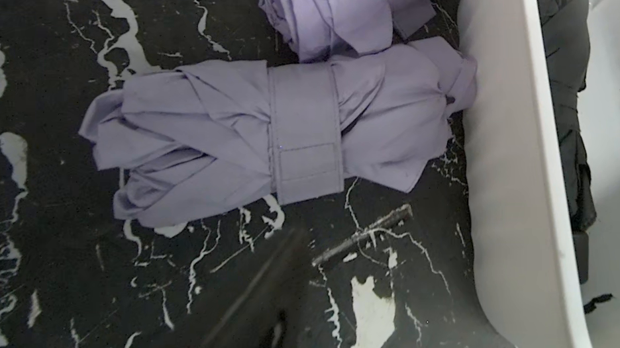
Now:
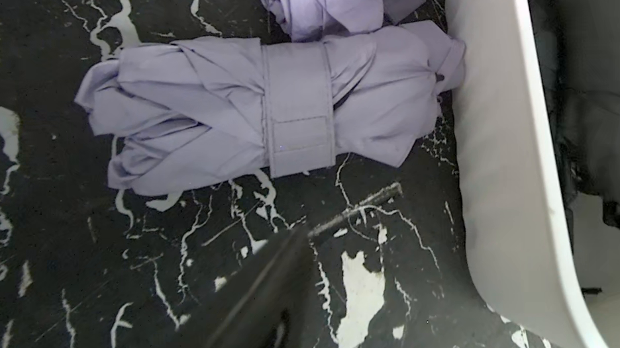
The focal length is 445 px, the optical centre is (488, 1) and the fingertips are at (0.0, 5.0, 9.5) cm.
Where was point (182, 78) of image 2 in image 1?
[187, 107]
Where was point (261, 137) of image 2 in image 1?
[268, 165]
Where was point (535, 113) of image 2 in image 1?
[544, 135]
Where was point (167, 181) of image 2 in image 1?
[173, 213]
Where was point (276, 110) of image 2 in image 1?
[283, 138]
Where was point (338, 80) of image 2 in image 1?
[346, 105]
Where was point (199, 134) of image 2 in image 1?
[205, 164]
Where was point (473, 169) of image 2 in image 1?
[483, 189]
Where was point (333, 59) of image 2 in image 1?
[341, 83]
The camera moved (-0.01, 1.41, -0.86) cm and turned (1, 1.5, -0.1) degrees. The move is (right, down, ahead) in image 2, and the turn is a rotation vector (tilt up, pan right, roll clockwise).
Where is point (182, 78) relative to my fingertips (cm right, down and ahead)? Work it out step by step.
Match in image 1: (187, 107)
Lens distortion: small
Without the rotation = (187, 107) rotated by (-1, -1.5, 0.1) degrees = (168, 117)
Disparity in y = 117 - 78 = 39 px
Pixels from centre = 117 - 1 = 116 px
Depth = (focal length * move down - pixels from centre * move ahead) / disparity = (445 * 1.41 - 116 * (-0.86)) / 39 = (627.45 - (-99.76)) / 39 = 727.21 / 39 = 18.6 cm
Right of the camera ≈ -12.8 cm
Down from the camera ≈ 3.0 cm
Offset = (right, down, depth) - fingertips = (-12.8, 3.0, 18.6) - (0.0, 5.0, 9.5) = (-12.8, -2.0, 9.1) cm
Would the fingertips close on that exact spot? no
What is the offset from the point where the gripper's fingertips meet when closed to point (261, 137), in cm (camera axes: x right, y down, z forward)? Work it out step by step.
Match in image 1: (268, 165)
Lens distortion: small
Without the rotation = (268, 165) rotated by (-1, -1.5, 0.1) degrees = (251, 176)
Disparity in y = 176 - 137 = 39 px
Pixels from centre = 176 - 1 = 175 px
Depth = (focal length * move down - pixels from centre * move ahead) / disparity = (445 * 1.41 - 175 * (-0.86)) / 39 = (627.45 - (-150.5)) / 39 = 777.95 / 39 = 19.9 cm
Right of the camera ≈ -10.2 cm
Down from the camera ≈ 5.7 cm
Offset = (right, down, depth) - fingertips = (-10.2, 5.7, 19.9) - (0.0, 5.0, 9.5) = (-10.2, 0.7, 10.4) cm
Would the fingertips close on that exact spot? no
